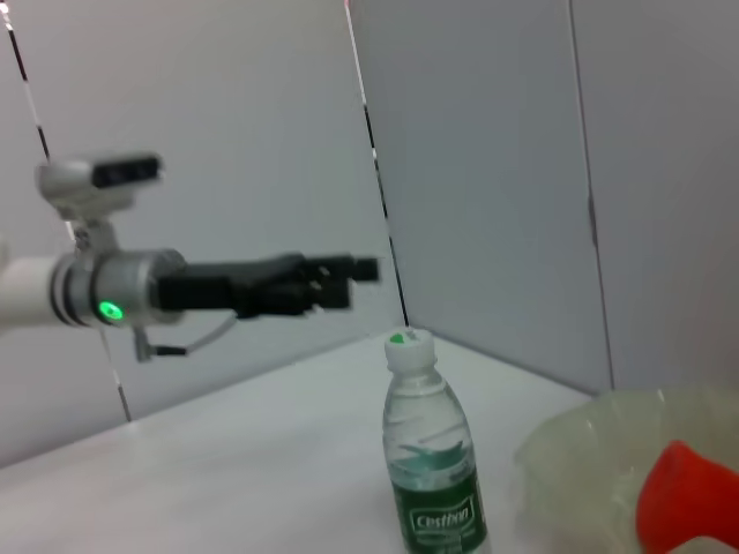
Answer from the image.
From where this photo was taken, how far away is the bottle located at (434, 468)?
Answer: 44.6 centimetres.
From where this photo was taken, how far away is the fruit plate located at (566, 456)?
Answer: 54.4 centimetres.
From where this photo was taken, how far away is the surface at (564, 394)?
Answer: 72.7 centimetres.
